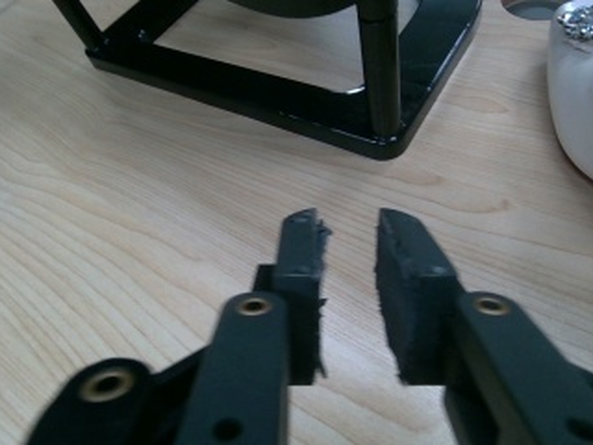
The direct distance between point <510, 253> and the black rack located at <295, 88> works out to 151 millimeters.
Of the pair point <510, 253> and point <495, 91>, the one farther out is point <495, 91>.
From the camera's viewpoint, the closer of point <78, 106> and the black rack located at <295, 88> is the black rack located at <295, 88>.
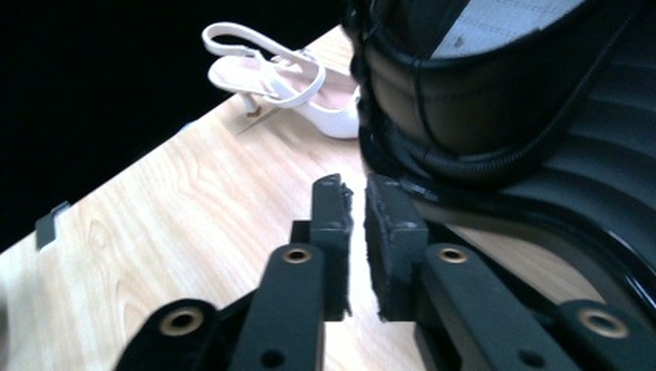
The direct distance between the black shoe located at <497, 70> and point <290, 65> works out to 299 millimeters.
Of the pair point <488, 176> and the black shoe located at <497, 70>, the one farther out is point <488, 176>.
From the camera's viewpoint, the closer of point <290, 65> and point <150, 272> is point <150, 272>.
